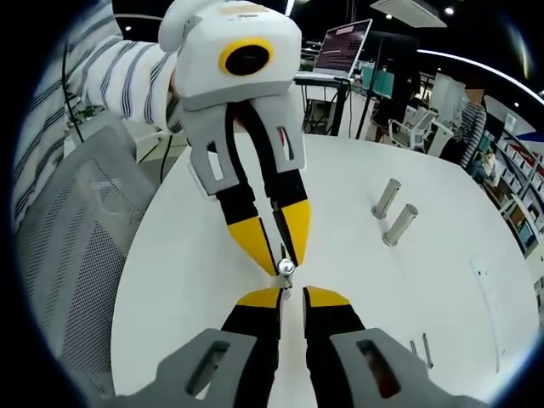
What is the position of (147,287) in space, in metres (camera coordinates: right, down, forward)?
(-0.159, 0.093, 0.150)

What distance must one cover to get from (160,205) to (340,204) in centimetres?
29.3

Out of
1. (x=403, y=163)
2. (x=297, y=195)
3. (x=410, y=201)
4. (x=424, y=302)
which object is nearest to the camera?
(x=297, y=195)

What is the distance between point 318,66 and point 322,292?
32.42 inches

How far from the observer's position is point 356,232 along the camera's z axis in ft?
0.778

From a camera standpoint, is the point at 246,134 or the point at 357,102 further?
the point at 357,102

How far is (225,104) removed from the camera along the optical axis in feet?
0.344

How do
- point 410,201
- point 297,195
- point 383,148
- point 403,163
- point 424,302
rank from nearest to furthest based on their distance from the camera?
point 297,195, point 424,302, point 410,201, point 403,163, point 383,148

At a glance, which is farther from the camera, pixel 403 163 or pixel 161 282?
pixel 403 163

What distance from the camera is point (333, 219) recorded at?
0.824 ft

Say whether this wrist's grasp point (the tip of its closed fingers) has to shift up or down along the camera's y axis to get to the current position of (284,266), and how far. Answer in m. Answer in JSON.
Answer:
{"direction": "up", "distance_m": 0.019}

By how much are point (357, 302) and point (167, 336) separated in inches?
8.08

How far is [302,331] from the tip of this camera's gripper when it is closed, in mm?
61

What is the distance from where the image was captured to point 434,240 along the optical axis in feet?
0.757

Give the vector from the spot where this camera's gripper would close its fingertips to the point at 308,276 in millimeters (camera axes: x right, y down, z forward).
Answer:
(23, 14, 62)

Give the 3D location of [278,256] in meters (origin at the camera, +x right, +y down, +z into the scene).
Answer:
(-0.006, 0.056, 0.204)

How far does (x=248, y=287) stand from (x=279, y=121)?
6.24 inches

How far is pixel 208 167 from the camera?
0.105 meters

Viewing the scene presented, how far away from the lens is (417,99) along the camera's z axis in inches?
124.57

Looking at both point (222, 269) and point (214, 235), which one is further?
point (214, 235)

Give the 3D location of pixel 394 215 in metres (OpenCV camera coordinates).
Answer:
(0.192, 0.013, 0.269)

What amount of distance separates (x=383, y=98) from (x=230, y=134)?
1.744m

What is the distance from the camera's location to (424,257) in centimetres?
20.6

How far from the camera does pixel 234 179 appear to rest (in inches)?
4.32

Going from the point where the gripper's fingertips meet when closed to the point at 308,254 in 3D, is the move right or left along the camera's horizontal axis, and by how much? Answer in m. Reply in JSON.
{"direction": "right", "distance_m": 0.026}

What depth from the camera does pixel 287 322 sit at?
0.488ft

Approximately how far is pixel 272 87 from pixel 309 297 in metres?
0.134
